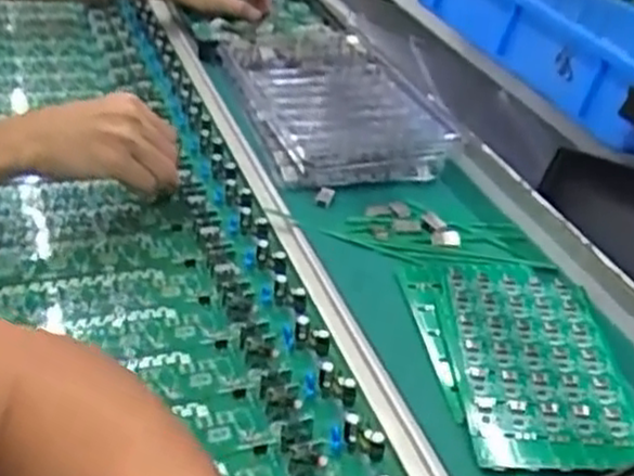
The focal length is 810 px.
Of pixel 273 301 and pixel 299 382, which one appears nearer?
pixel 299 382

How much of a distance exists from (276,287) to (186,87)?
36.4 cm

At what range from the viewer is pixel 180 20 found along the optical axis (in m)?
1.034

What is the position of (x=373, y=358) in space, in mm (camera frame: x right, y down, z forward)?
(38, 80, 537)

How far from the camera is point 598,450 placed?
0.474 metres

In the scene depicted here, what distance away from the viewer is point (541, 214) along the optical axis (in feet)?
2.196

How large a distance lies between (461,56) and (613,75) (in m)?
0.373

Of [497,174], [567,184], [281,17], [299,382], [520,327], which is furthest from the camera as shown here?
[281,17]

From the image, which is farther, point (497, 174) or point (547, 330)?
point (497, 174)

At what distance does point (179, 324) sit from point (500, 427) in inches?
9.04

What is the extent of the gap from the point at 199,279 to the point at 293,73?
1.090 ft

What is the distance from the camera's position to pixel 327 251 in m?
0.656

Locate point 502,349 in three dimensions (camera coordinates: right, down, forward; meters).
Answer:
(0.125, 0.075, 0.541)

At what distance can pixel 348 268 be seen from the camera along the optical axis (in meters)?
0.642

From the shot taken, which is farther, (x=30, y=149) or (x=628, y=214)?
(x=628, y=214)

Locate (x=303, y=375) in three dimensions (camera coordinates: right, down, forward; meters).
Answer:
(-0.008, 0.088, 0.515)

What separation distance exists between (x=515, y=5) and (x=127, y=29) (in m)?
0.482

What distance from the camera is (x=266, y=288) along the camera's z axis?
0.597 m

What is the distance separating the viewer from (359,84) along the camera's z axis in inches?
34.16

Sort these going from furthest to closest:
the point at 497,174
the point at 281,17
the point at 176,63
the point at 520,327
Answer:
the point at 281,17 > the point at 176,63 > the point at 497,174 > the point at 520,327

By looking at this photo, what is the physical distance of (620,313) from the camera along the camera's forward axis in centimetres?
58.7

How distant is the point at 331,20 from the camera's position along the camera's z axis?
104.1 cm

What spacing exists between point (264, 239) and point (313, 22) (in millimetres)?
499
